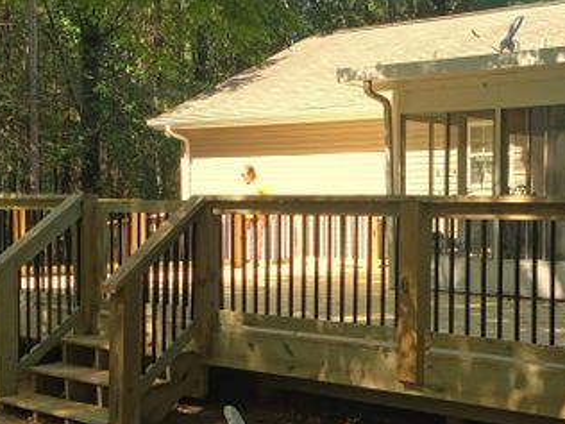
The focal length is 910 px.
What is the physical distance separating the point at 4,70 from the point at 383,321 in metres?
17.2

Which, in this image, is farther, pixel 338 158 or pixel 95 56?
pixel 95 56

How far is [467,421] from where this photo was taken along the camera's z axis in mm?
5826

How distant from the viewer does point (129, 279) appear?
583cm

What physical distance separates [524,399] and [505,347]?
0.29 metres

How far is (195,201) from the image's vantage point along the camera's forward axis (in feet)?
20.5

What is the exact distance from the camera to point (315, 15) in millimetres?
25090

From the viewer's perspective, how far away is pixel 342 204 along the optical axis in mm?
5494

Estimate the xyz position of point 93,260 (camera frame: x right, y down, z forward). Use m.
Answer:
(-1.43, 0.37, 7.14)

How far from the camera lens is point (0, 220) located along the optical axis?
8.02 metres

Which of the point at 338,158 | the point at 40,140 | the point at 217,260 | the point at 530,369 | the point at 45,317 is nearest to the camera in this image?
the point at 530,369

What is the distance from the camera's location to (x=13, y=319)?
697 centimetres

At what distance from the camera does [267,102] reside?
1381 cm

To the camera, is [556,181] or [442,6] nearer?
[556,181]

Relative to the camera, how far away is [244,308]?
620cm

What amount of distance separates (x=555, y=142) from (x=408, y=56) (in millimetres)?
4222

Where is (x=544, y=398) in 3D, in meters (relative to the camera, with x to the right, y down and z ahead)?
(1.34, 0.96, 4.59)

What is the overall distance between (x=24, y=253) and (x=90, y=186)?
15.9 meters

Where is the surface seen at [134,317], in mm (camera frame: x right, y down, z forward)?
(-934, 673, 5932)

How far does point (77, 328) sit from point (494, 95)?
438 cm

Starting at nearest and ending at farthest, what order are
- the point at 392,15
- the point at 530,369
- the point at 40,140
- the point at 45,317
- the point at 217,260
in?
the point at 530,369
the point at 217,260
the point at 45,317
the point at 40,140
the point at 392,15

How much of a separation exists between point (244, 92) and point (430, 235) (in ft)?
34.0

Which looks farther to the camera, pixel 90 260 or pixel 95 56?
pixel 95 56
